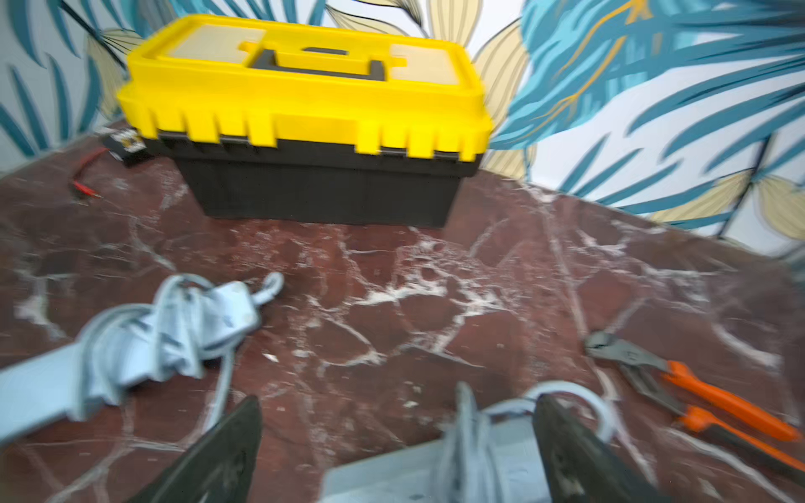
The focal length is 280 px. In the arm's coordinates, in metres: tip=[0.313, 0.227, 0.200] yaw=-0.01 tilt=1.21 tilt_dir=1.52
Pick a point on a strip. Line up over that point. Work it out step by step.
Strip: pixel (131, 344)
Spot straight below the gripper: (377, 470)
Error right in the picture ≈ -0.204 m
Error up in the picture ≈ 0.073 m
Picture right, in the arm's axes = (cos(yaw), sin(yaw)) = (cos(-0.01), sin(-0.01)) = (1.000, -0.010)
Picture up, in the arm's axes = (-sin(yaw), cos(yaw)) = (0.010, 1.000)
Move = error right · picture right + error up · picture up = -0.204 · (1.000, -0.010) + 0.073 · (0.010, 1.000) = (-0.203, 0.075) m
Target = tip + move = (0.313, 0.227) + (-0.203, 0.075) = (0.110, 0.302) m
Distance to move = √((-0.203)² + 0.075²) = 0.216 m
Lined up to begin with (within 0.02 m)? 0.216 ≥ 0.02, so no
